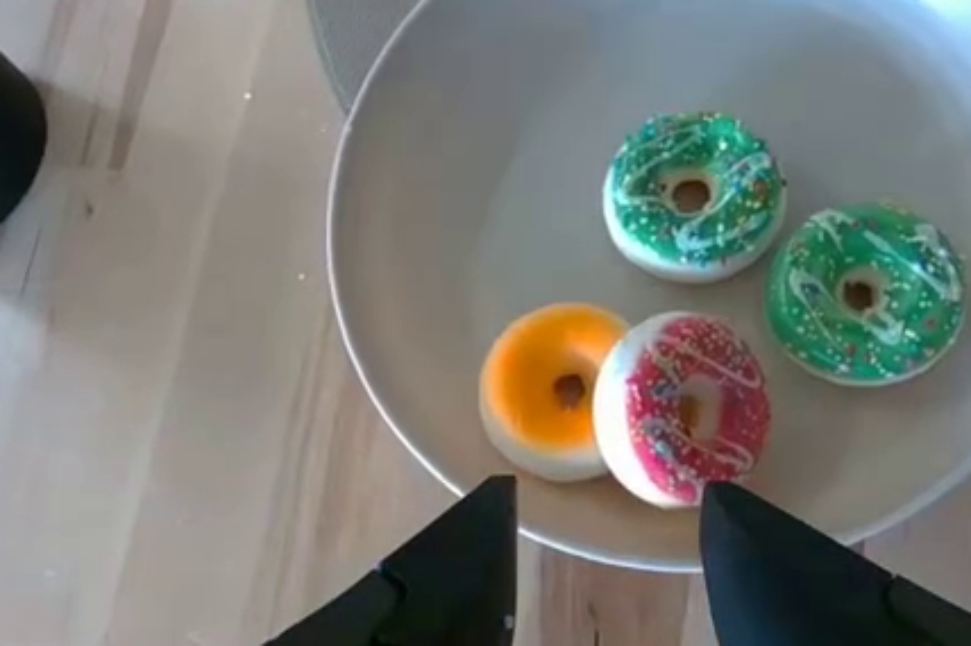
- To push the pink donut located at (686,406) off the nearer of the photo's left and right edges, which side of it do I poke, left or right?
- Left
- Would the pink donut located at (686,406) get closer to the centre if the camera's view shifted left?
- No
